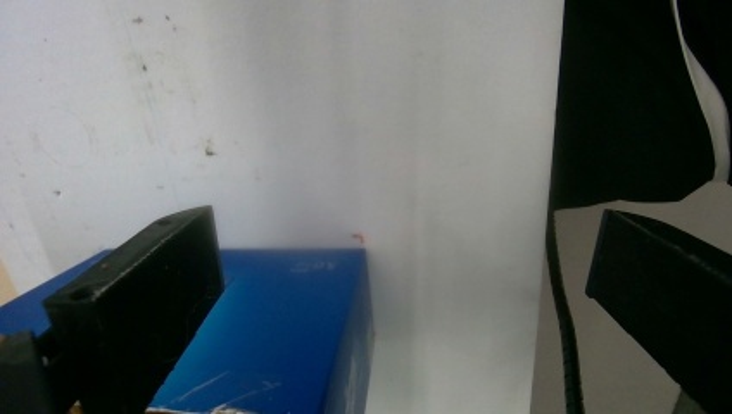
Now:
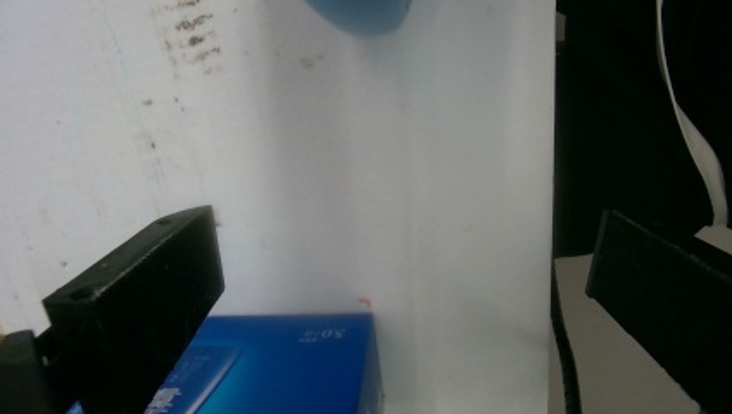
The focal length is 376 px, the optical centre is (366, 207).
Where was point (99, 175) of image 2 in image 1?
[89, 99]
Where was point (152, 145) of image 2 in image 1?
[143, 68]
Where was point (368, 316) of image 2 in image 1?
[361, 252]
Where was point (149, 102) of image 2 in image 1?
[139, 20]
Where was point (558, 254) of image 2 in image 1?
[557, 207]
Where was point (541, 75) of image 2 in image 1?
out of view
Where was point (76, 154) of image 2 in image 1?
[66, 76]
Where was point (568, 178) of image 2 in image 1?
[571, 124]
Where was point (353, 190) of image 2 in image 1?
[349, 120]
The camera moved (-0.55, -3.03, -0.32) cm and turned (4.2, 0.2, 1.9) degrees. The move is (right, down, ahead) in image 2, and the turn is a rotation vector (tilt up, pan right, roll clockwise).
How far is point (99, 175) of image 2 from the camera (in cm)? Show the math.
Same point in image 1: (89, 99)
Lens distortion: small
With the camera's turn undone = (89, 99) rotated by (-4.2, -0.2, -1.9) degrees = (89, 137)
Shift in y = 137 - 175 = -38 px
Pixels from centre = 137 - 207 = -70 px
Depth = (focal length * move down - pixels from centre * move ahead) / shift = (376 * (-3.03) - (-70) * (-0.32)) / (-38) = (-1139.28 - 22.4) / (-38) = -1161.68 / (-38) = 30.6 cm
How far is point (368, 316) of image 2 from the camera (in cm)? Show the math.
Same point in image 1: (361, 252)
Lens distortion: small
With the camera's turn undone = (361, 252) rotated by (-4.2, -0.2, -1.9) degrees = (362, 280)
Shift in y = 280 - 316 = -36 px
Pixels from centre = 280 - 207 = 73 px
Depth = (focal length * move down - pixels from centre * move ahead) / shift = (376 * (-3.03) - 73 * (-0.32)) / (-36) = (-1139.28 - (-23.36)) / (-36) = -1115.92 / (-36) = 31.0 cm
